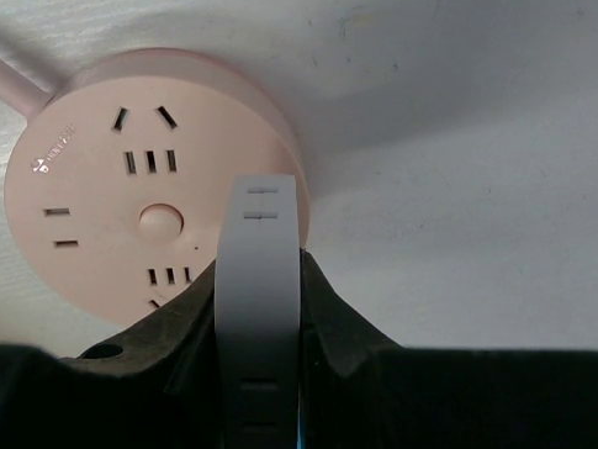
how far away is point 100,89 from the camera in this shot 13.4 cm
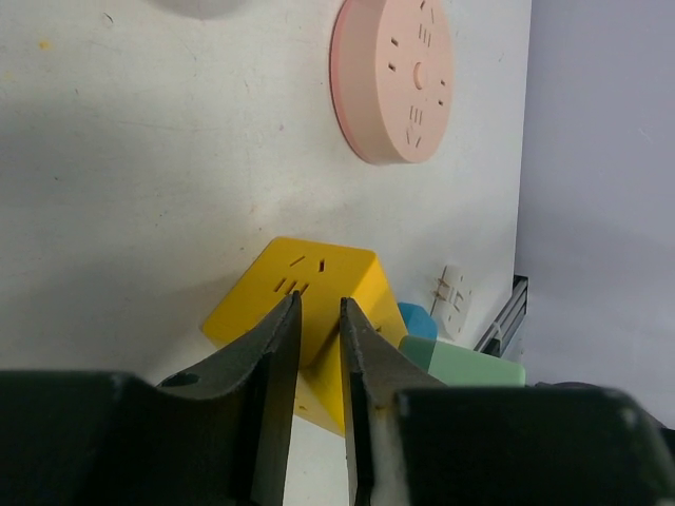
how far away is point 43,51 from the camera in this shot 11.5 cm
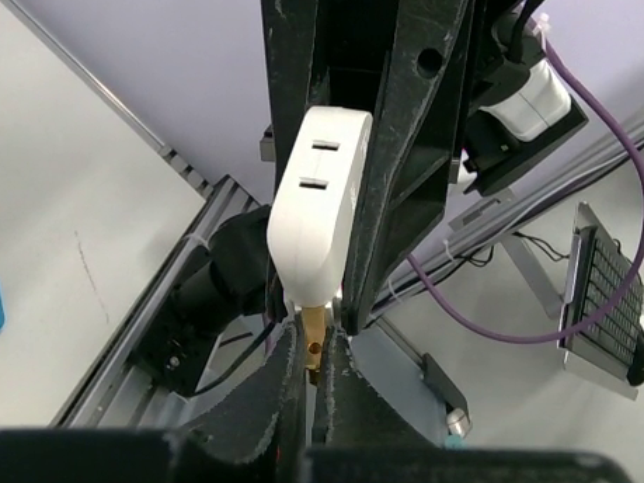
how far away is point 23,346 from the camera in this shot 42.3 cm
